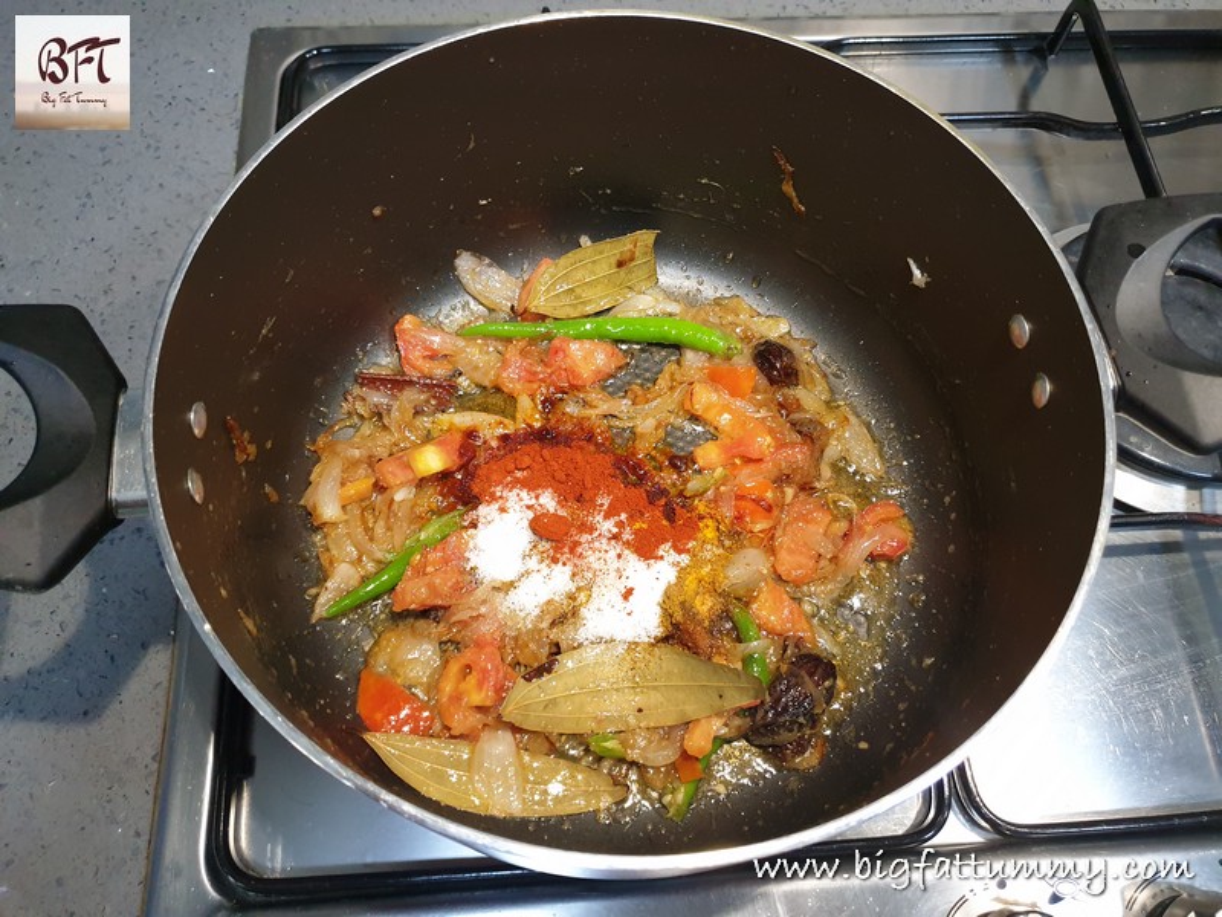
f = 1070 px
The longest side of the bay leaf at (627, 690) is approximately 7.2 cm.
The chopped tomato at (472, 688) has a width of 1.9 cm.
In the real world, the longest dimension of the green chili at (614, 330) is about 9.3 cm.
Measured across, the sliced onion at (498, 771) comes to 1.4 cm.
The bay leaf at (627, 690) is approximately 2.3 cm in width.
